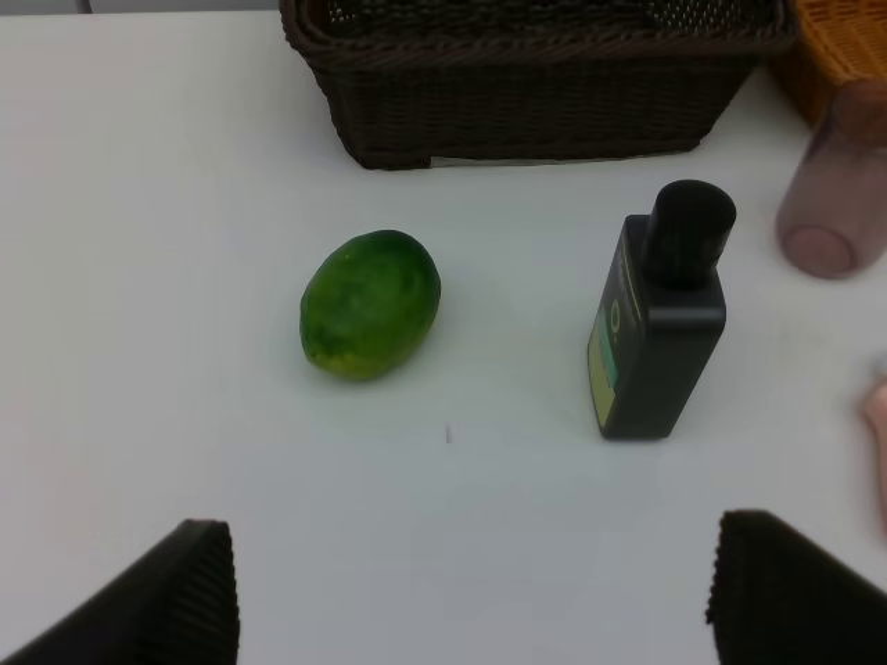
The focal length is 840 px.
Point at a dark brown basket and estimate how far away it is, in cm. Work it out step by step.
Position in the image: (469, 79)
Endpoints: (319, 84), (740, 84)
Apparent size = 740 − 319 = 421 px
Physical size ≈ 24.4 cm
Distance from the camera = focal length × physical size ÷ apparent size = 840 × 24.4 ÷ 421 = 48.7 cm
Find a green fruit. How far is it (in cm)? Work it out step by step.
Position in the image: (370, 298)
Endpoints: (335, 372), (405, 234)
Apparent size = √((405 − 335)² + (372 − 234)²) = 155 px
Physical size ≈ 7.9 cm
Distance from the camera = focal length × physical size ÷ apparent size = 840 × 7.9 ÷ 155 = 42.8 cm
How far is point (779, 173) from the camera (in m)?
0.557
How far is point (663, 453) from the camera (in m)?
0.430
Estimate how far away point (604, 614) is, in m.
0.379
